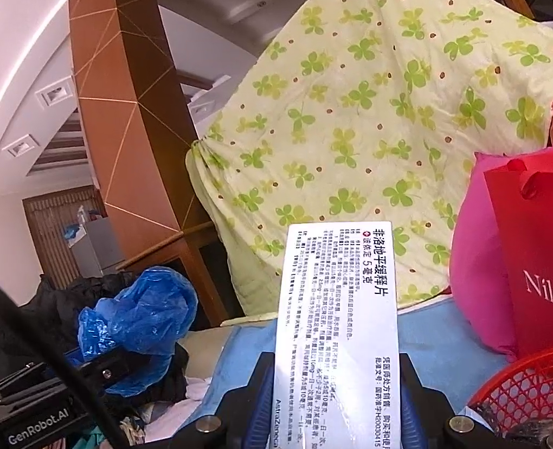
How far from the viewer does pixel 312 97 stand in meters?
1.172

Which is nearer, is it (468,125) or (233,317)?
(468,125)

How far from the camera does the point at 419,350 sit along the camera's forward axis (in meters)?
0.597

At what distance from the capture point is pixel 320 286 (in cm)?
12.1

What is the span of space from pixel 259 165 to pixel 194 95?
3621 mm

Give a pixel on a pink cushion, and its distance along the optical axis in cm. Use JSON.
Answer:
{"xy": [480, 270], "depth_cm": 50.2}

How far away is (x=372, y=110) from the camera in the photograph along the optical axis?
3.545 ft

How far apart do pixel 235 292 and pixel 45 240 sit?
4049 mm

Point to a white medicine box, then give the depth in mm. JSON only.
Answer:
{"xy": [339, 346], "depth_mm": 105}

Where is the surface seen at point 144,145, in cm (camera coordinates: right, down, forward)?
(-53.3, -32.7, 124.1)

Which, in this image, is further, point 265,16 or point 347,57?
point 265,16

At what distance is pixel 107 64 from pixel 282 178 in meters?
0.999

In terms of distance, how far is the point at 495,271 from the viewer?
458 mm

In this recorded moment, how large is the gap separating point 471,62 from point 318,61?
2.134 ft

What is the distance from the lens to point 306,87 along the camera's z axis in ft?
3.871

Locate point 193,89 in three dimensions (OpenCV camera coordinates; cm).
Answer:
(-116.4, -182.9, 416.9)

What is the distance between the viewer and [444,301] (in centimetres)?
78.0

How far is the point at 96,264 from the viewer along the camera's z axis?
4.012 m

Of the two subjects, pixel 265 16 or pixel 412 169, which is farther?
pixel 265 16
